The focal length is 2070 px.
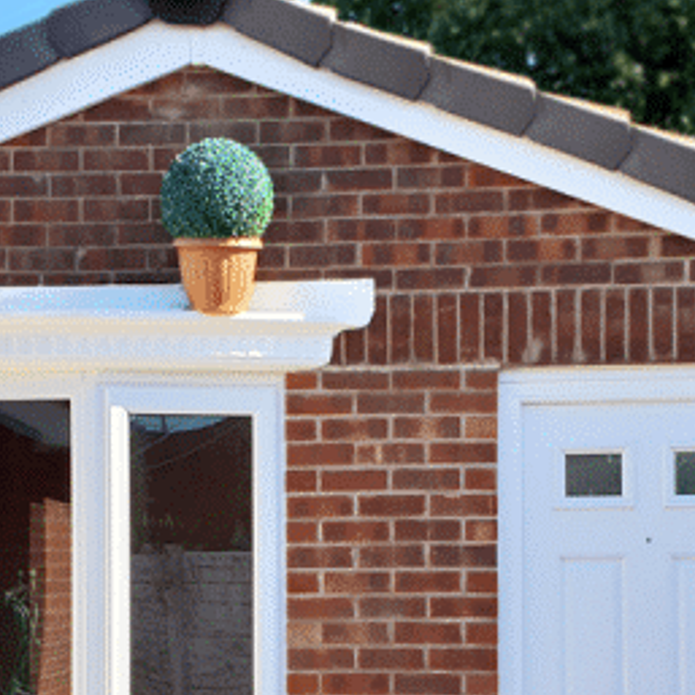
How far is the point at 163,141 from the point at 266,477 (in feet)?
3.87

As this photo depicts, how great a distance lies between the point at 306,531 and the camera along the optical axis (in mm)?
6765

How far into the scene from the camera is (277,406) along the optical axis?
682 cm

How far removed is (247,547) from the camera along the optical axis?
678cm

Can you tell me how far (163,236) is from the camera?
22.8 feet

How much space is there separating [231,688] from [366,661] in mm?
453

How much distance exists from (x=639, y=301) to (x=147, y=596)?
1.86 m

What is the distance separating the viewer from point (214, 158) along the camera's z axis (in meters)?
6.58

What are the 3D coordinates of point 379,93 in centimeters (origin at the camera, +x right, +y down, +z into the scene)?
(10, -83, 685)

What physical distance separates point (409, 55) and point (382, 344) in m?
0.94

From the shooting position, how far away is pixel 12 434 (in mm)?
6780

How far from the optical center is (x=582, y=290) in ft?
22.2

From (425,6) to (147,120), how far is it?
11.7m

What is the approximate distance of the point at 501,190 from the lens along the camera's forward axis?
22.4 ft

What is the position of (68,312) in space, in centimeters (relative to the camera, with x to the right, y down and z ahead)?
(-89, -11, 664)

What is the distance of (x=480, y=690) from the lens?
668cm

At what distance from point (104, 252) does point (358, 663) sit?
161 centimetres

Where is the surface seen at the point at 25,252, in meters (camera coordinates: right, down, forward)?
(-1.08, -0.32, 6.93)
